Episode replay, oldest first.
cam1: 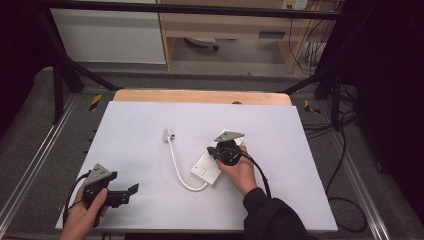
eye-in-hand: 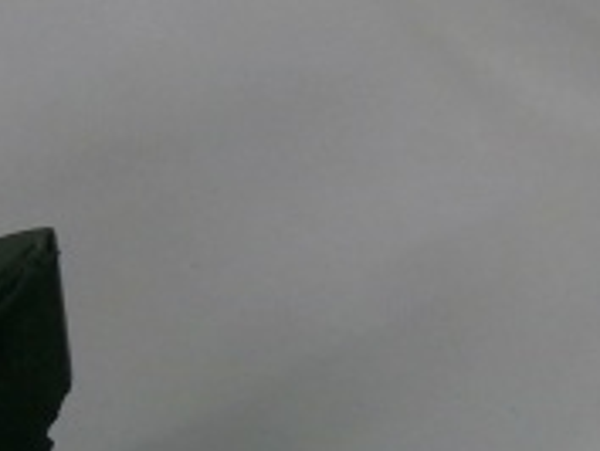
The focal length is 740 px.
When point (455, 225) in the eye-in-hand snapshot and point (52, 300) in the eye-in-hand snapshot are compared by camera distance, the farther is point (455, 225) in the eye-in-hand snapshot.
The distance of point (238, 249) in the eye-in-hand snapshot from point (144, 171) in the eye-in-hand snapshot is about 30 millimetres.
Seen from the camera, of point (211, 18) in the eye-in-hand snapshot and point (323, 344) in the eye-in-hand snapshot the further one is point (211, 18) in the eye-in-hand snapshot.
